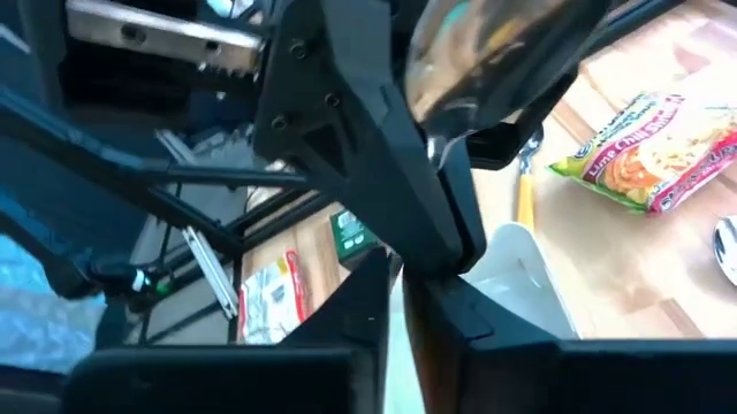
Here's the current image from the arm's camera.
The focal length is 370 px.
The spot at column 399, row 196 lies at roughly 9.1 cm from the camera.
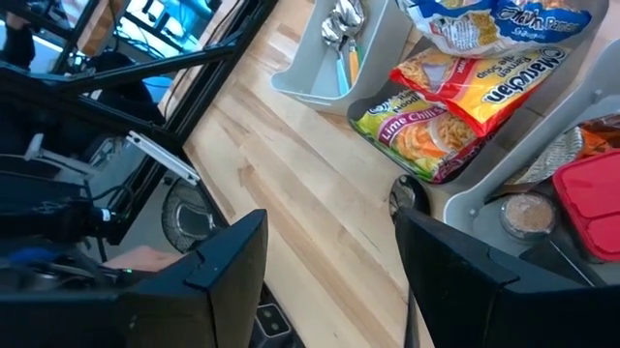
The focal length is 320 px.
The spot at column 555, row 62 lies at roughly 26.9 cm from the camera.
